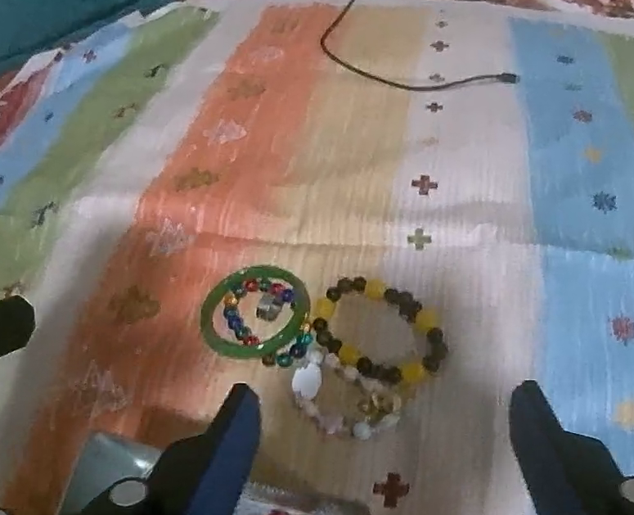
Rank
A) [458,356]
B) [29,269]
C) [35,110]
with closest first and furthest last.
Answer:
[458,356] < [29,269] < [35,110]

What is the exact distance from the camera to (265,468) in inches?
10.23

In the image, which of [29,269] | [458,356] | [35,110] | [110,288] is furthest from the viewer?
[35,110]

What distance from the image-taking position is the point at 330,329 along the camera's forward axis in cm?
31.3

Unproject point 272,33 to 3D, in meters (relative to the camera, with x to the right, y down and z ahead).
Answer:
(-0.060, -0.270, 0.568)

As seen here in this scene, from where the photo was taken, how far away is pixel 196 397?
0.29 meters

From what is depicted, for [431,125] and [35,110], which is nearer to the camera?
[431,125]

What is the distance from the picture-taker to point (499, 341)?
284mm

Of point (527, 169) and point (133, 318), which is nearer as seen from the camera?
point (133, 318)

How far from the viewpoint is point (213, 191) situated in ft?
1.32

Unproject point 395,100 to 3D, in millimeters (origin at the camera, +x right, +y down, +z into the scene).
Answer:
(71, -148, 452)

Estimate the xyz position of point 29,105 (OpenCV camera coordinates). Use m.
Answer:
(-0.390, -0.201, 0.573)

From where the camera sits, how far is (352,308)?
31.9 centimetres

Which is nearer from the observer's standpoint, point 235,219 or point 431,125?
point 235,219

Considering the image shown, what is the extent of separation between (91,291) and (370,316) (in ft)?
0.68

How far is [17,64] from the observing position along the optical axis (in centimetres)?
64.9

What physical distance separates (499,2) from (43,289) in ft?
2.06

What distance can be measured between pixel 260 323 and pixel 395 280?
9.2cm

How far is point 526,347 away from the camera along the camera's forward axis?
278mm

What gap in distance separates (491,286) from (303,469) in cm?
16.2

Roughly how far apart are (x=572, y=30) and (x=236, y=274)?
0.50 metres

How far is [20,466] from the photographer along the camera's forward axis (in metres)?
0.26

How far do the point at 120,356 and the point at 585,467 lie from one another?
296 millimetres
